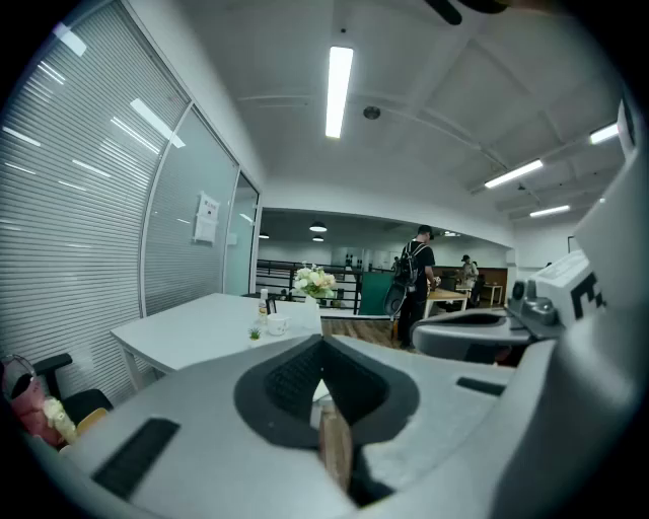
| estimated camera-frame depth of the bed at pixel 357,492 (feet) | Not in this picture |
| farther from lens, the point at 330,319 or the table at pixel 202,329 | point at 330,319 |
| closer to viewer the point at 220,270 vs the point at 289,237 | point at 220,270 |
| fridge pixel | Not in view |
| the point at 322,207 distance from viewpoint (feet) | 9.6 |
